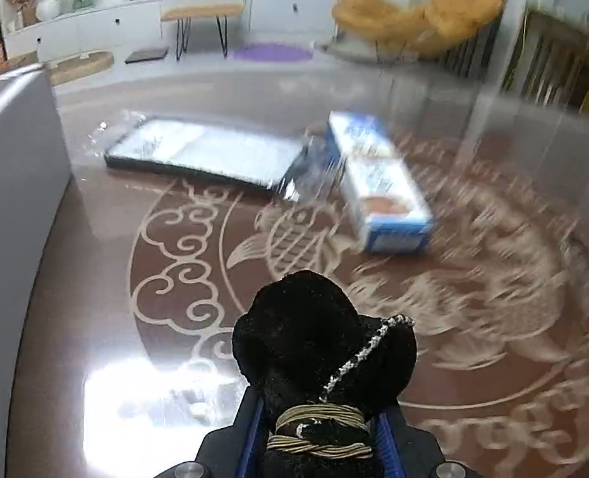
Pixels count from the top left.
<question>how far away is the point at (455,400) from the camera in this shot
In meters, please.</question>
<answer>0.15 metres.</answer>
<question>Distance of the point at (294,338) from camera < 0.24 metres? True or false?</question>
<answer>True.</answer>
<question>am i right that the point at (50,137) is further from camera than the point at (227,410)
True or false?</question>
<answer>True.</answer>
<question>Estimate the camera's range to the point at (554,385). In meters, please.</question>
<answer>0.16 metres.</answer>
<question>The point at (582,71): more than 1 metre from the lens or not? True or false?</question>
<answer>True.</answer>
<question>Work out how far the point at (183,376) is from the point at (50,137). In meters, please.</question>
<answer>0.19 metres.</answer>
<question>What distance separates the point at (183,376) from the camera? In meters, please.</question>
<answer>0.15 metres.</answer>
